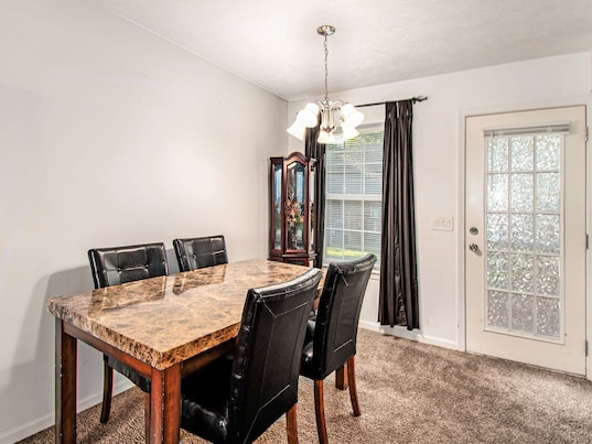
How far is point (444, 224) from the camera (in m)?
3.119
